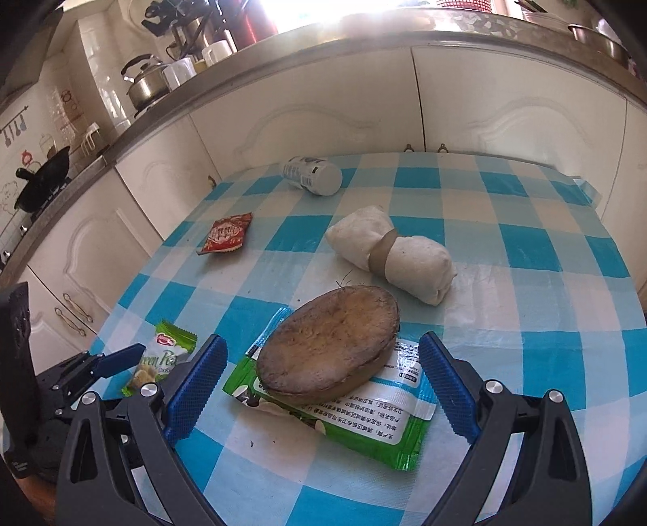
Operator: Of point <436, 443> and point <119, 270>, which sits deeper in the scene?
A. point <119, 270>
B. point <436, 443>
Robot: A
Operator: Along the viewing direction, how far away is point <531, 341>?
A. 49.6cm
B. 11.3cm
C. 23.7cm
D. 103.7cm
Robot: B
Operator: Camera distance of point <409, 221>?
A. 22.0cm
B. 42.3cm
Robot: A
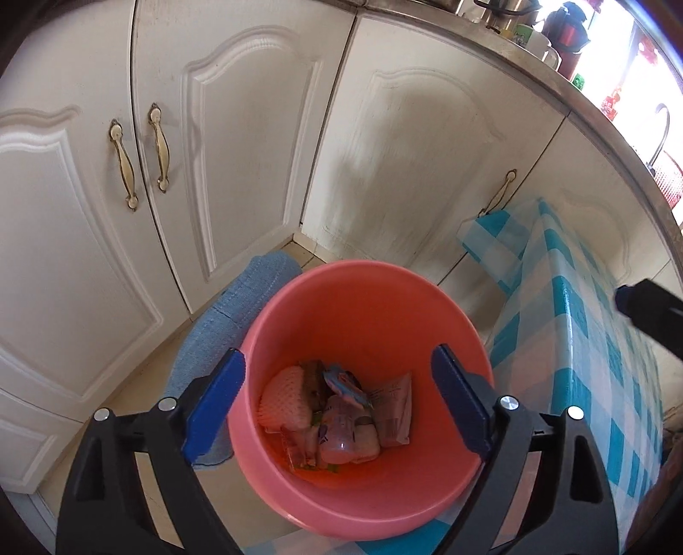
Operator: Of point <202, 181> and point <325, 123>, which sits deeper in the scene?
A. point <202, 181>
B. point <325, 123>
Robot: B
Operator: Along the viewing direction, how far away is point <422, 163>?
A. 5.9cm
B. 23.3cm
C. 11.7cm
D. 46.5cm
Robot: D
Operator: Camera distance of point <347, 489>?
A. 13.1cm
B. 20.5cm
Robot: B
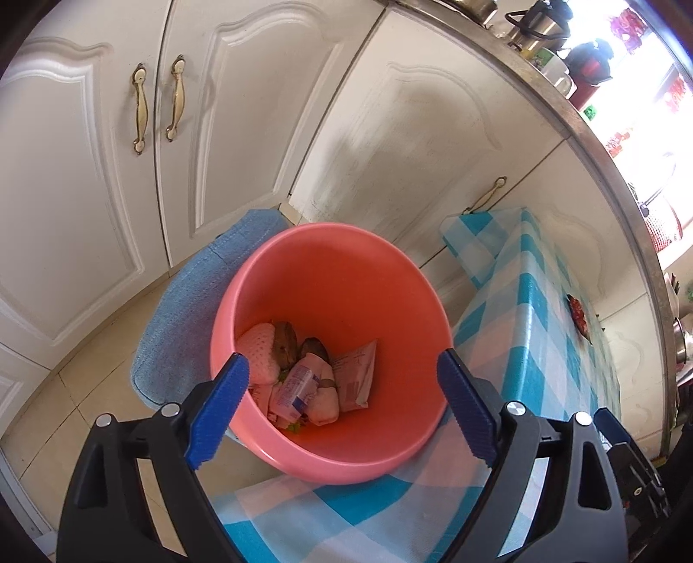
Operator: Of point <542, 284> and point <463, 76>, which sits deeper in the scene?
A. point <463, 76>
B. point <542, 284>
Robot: A
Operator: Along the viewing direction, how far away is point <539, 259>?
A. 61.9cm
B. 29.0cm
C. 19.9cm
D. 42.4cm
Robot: B
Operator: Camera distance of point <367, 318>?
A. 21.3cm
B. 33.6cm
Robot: B
